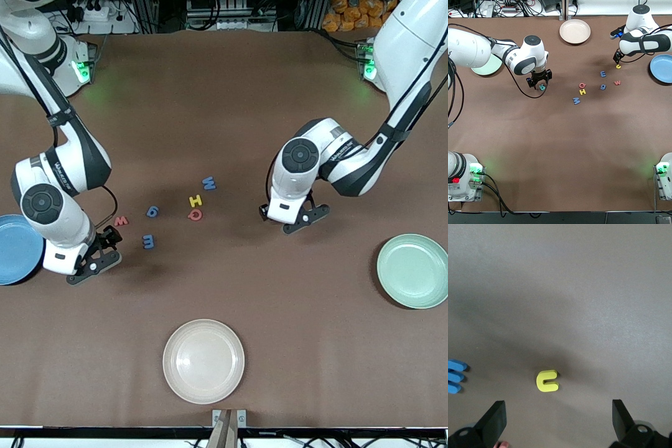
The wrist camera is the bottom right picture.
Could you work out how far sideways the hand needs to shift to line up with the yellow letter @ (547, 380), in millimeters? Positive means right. -16
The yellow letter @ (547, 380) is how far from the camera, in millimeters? 212
